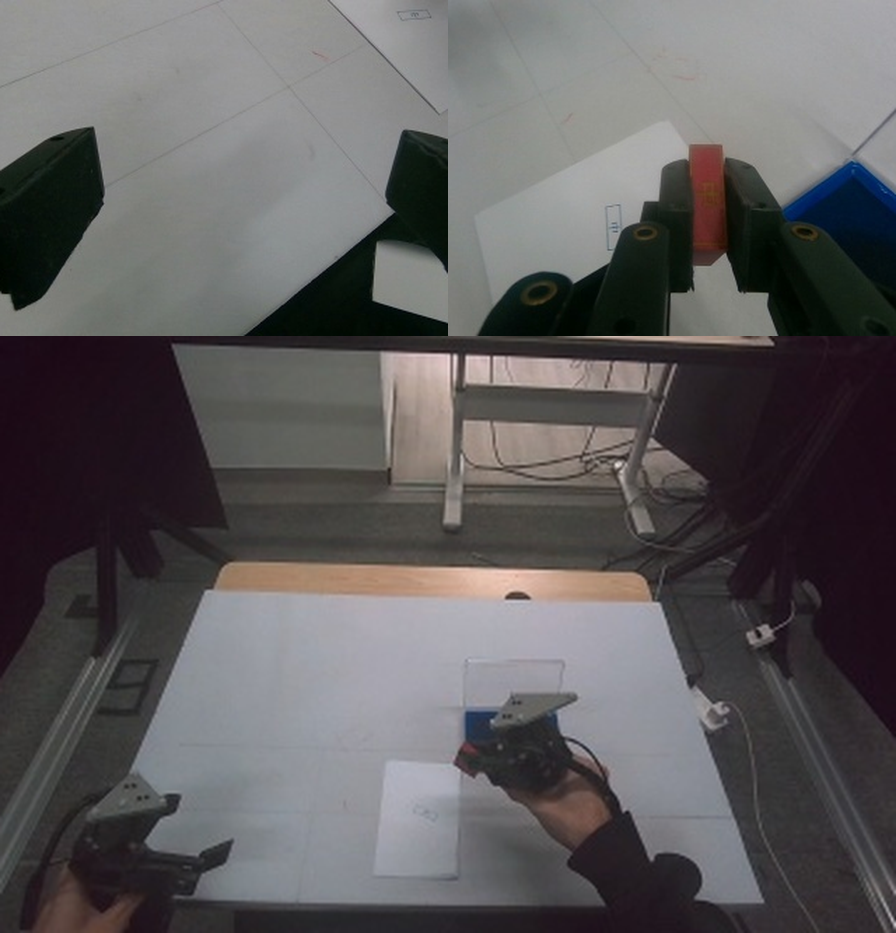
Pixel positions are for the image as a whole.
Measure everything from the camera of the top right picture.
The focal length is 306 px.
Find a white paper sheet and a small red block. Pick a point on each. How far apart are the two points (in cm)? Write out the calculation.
White paper sheet: at (571, 224), depth ~ 19.7 cm
Small red block: at (707, 203), depth ~ 9.3 cm
Offset in the image plane ~ 8.2 cm
Depth offset = 19.7 - 9.3 = 10.4 cm
Straight-line distance = sqrt(offset in the image plane**2 + depth offset**2) = sqrt(8.2**2 + 10.4**2) = 13.2 cm
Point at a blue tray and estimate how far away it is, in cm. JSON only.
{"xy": [886, 224], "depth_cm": 16.7}
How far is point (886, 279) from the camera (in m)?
0.15
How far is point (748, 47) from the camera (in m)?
0.27
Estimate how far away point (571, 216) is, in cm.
20.1
